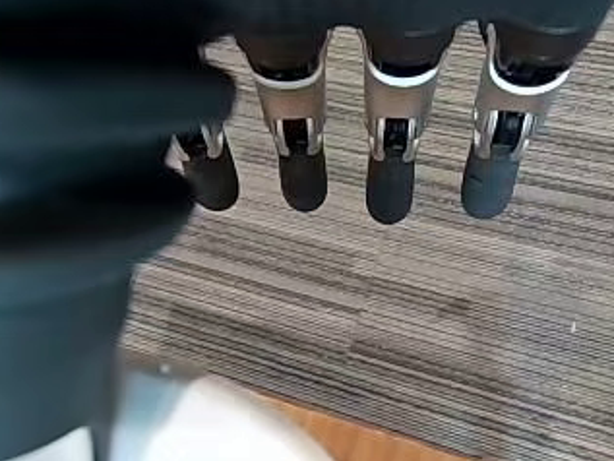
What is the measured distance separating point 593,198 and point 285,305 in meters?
0.32

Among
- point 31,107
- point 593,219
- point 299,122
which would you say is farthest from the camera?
point 593,219

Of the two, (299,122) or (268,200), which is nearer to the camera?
(299,122)

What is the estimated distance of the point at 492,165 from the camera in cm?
16.1

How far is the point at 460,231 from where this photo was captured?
24.31 inches

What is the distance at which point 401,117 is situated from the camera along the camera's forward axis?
0.16 meters

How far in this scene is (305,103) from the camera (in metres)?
0.16

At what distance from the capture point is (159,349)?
66.5 centimetres

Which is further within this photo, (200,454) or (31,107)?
(200,454)

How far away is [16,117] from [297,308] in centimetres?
59.8

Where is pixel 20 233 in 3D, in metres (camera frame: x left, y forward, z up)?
(0.022, 0.049, 0.000)

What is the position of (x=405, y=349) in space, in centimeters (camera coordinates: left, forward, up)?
(-9.8, 59.3, -11.7)

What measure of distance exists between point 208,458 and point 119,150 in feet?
0.12

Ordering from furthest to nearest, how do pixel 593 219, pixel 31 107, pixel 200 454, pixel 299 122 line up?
pixel 593 219 → pixel 299 122 → pixel 200 454 → pixel 31 107

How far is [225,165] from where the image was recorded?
6.18 inches

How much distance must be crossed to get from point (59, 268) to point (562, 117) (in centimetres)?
64.8

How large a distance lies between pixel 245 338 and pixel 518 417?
289 millimetres

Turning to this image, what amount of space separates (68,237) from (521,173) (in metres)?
0.62

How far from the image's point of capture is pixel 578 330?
0.56m

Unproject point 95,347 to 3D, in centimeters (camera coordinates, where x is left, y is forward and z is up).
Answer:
(2.0, 5.8, -1.1)

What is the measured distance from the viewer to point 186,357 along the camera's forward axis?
0.66 meters

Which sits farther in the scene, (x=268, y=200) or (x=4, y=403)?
(x=268, y=200)

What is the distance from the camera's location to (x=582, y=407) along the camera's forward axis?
20.97 inches
